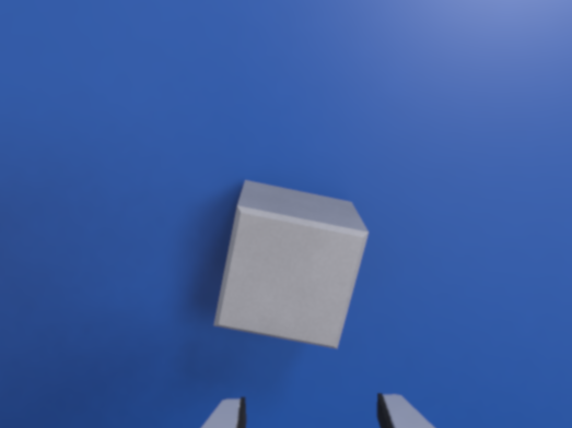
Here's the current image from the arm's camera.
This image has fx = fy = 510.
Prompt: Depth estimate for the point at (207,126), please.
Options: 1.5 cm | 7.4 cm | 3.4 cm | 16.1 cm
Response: 16.1 cm

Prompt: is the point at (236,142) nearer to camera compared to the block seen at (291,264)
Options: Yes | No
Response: No

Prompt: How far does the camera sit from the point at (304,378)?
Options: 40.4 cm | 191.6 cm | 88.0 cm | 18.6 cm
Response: 18.6 cm

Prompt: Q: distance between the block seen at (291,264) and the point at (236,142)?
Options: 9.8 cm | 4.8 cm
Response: 4.8 cm

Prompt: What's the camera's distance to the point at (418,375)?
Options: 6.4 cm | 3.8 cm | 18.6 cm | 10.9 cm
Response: 18.6 cm

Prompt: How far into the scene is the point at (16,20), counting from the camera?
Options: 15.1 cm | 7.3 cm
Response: 15.1 cm

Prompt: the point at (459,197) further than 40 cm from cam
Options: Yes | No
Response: No

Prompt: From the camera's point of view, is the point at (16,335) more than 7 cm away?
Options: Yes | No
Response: Yes

